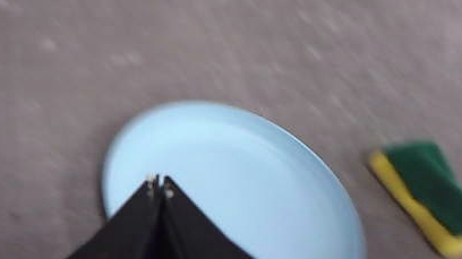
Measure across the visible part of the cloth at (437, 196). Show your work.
Real size ~ 5.1 cm
Opposite edges: (413, 221), (455, 179)
Size in pixels = sqrt((455 - 413)**2 + (221 - 179)**2) = 59 px
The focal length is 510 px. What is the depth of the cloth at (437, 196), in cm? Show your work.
Depth = focal length * real size / size in pixels = 510 * 5.1 / 59 = 44.1 cm
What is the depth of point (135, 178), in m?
0.40
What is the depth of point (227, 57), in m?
0.57
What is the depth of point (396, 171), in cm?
46.5
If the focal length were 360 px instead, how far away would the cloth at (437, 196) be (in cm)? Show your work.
Depth = focal length * real size / size in pixels = 360 * 5.1 / 59 = 31.1 cm
